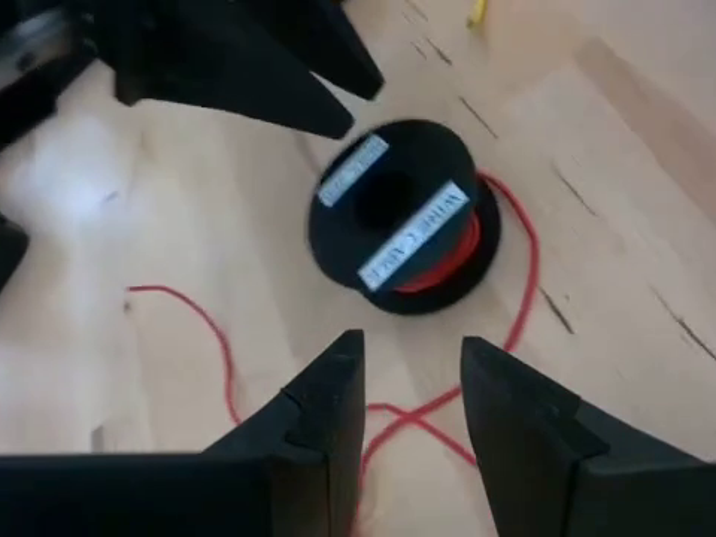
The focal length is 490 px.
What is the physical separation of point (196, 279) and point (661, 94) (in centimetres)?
22.6

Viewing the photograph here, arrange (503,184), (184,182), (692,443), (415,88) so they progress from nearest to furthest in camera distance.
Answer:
(692,443), (503,184), (415,88), (184,182)

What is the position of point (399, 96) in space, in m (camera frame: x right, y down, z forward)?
(0.020, -0.083, 0.234)

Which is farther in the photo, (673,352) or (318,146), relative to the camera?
(318,146)

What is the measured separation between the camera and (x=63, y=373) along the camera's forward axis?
29.1cm

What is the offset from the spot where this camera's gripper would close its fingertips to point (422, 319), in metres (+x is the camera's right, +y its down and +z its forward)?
(0.012, 0.001, 0.078)

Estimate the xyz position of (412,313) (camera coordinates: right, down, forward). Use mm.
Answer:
(21, 18, 188)

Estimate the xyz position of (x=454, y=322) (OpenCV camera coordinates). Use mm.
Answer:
(36, 20, 179)

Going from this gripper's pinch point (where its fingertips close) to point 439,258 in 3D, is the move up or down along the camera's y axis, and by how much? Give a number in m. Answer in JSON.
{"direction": "up", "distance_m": 0.022}

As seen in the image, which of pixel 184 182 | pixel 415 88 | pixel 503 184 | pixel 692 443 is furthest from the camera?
pixel 184 182

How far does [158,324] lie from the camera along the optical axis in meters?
0.26

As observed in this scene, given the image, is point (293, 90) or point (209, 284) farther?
point (209, 284)

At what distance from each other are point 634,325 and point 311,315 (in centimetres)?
12.6

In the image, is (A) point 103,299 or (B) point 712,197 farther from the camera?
(A) point 103,299

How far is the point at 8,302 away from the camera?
1.160ft

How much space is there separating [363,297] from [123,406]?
14.8cm

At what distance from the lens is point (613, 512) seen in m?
0.05

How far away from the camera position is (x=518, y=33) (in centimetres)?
21.1

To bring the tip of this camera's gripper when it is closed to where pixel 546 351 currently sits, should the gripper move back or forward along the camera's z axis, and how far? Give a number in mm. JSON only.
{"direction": "forward", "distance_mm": 51}

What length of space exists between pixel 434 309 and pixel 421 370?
24 mm

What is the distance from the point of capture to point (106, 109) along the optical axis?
1.257 feet

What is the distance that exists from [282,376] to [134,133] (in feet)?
0.77

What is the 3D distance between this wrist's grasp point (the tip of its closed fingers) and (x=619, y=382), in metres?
0.08

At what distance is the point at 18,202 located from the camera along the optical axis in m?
0.40

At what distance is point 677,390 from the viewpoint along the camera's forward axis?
0.14m

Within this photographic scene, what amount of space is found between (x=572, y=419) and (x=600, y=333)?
0.10 metres

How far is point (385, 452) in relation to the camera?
0.17m
